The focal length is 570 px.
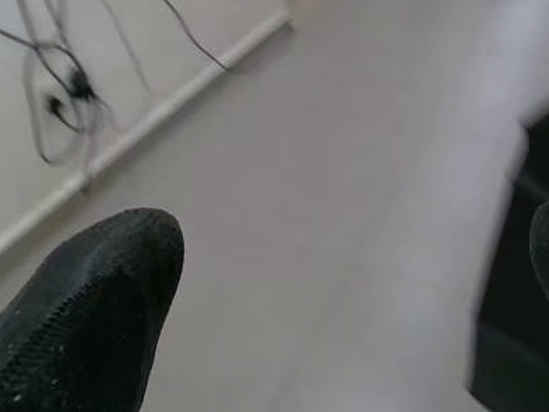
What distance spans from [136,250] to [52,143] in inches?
46.61

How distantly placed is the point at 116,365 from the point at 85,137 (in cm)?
124.9

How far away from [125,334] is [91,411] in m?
0.012

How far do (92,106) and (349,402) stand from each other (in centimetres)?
80.4

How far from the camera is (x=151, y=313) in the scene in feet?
0.292

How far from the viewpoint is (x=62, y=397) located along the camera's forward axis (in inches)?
2.62

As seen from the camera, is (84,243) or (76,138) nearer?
(84,243)

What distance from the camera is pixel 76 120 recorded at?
121.4 centimetres

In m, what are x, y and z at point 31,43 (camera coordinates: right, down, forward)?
(-0.450, -0.302, 1.057)

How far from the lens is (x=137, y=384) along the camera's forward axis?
84 mm

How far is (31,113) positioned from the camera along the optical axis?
1.112 metres

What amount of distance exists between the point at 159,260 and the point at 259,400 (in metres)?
0.896

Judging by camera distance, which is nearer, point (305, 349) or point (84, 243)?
point (84, 243)

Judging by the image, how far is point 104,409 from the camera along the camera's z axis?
2.88 inches

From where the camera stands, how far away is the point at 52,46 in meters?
1.098

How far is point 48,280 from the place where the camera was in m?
0.080

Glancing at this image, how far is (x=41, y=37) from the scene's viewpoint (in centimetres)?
107.1

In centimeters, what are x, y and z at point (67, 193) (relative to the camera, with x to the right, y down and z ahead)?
(-44.7, -2.9, 126.1)

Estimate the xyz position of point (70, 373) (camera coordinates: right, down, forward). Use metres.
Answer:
(-0.023, 0.019, 0.068)

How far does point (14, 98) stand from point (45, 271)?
3.607ft
